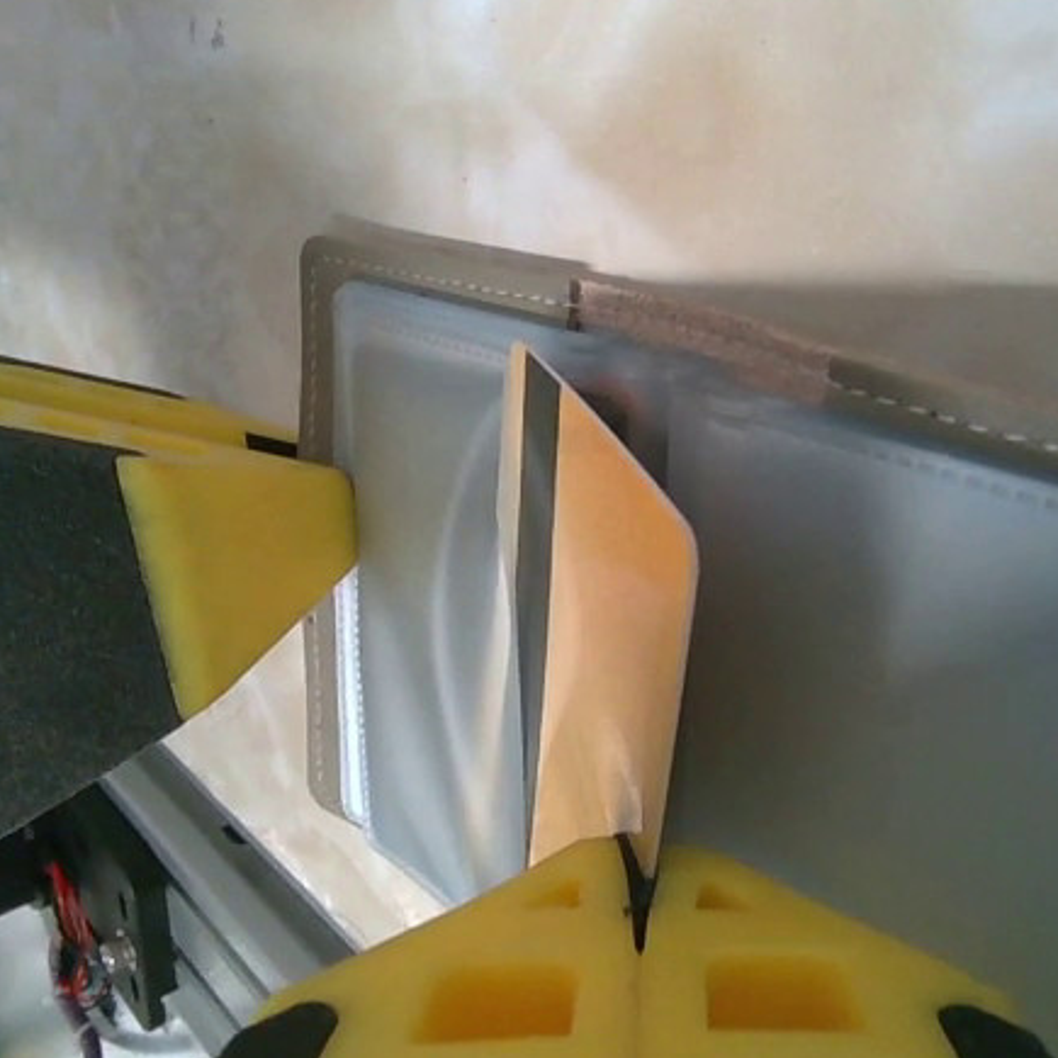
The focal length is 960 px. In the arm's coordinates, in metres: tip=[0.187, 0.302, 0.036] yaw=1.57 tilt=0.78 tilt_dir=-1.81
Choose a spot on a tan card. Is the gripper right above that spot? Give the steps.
Tan card: pixel (611, 650)
Where the gripper would land: (764, 818)
Offset right in the picture ≈ -0.015 m
Offset up in the picture ≈ 0.019 m
Picture right, in the arm's axes = (cos(yaw), sin(yaw)) = (cos(1.57), sin(1.57)) = (0.001, 1.000)
Picture up, in the arm's axes = (-sin(yaw), cos(yaw)) = (-1.000, 0.001)
Move = offset right × picture right + offset up × picture up = -0.015 × (0.001, 1.000) + 0.019 × (-1.000, 0.001) = (-0.019, -0.015) m
Goal = tip + move = (0.187, 0.302) + (-0.019, -0.015) = (0.168, 0.287) m
Distance to move = √((-0.019)² + (-0.015)²) = 0.024 m
Lined up (within 0.02 m)? 0.024 ≥ 0.02, so no
